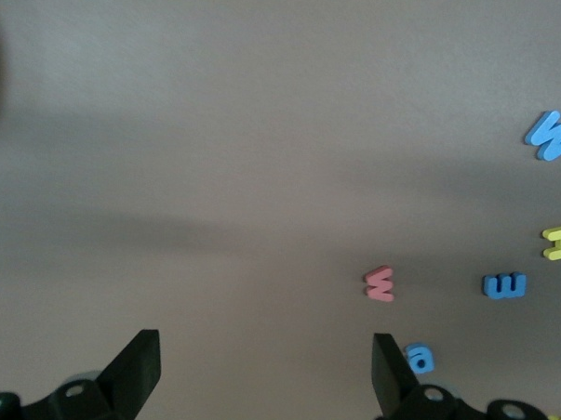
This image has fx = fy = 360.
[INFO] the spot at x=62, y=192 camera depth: 13.0 inches.
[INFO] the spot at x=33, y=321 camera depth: 14.4 inches.
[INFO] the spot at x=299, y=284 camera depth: 13.9 inches.
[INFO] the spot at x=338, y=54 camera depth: 11.7 inches.
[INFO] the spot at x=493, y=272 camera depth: 13.7 inches.
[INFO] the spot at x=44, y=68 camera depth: 11.9 inches.
